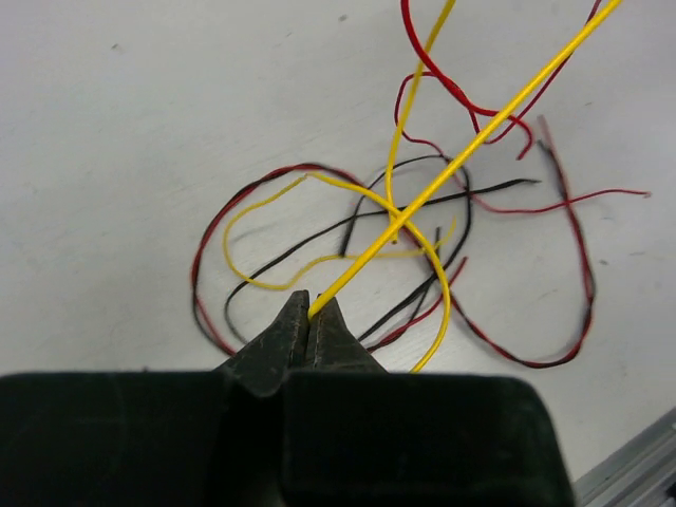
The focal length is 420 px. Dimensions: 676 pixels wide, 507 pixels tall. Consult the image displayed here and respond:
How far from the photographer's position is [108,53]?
355 millimetres

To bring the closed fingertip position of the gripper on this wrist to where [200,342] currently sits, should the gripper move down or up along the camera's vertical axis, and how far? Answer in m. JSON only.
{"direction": "down", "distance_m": 0.052}

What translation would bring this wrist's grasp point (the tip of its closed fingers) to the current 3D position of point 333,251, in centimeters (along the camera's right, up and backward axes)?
(0.8, 2.2, -21.4)

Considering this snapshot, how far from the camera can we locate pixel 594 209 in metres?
0.411

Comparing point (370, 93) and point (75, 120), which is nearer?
point (75, 120)

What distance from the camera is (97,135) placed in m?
0.345

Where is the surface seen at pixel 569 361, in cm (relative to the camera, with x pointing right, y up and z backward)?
(22.4, -9.8, -38.4)

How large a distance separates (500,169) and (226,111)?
262mm

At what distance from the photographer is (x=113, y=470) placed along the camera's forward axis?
0.101 feet

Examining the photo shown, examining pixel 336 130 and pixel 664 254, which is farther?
pixel 664 254

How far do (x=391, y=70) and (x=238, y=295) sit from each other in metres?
0.256

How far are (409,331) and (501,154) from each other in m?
0.195

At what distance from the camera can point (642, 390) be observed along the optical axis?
15.46 inches

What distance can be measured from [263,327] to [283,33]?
0.271m

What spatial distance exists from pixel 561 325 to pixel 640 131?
23.1cm

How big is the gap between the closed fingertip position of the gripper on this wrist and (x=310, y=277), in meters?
0.208

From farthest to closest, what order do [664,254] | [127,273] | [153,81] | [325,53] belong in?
[664,254], [325,53], [153,81], [127,273]

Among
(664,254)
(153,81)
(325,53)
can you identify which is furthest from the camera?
(664,254)

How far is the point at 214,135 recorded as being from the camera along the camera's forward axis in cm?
36.0

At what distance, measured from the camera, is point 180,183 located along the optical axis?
35.0 centimetres

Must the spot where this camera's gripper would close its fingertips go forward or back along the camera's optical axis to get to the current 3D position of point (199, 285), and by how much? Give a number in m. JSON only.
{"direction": "forward", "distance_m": 0.192}

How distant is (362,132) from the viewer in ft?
1.257

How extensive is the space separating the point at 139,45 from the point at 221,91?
80 mm

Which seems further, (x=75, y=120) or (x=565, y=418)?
(x=565, y=418)

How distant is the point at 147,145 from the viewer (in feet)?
1.148

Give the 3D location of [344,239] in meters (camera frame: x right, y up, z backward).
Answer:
(0.013, 0.016, -0.366)

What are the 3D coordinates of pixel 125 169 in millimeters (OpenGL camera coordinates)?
(-171, 73, -344)
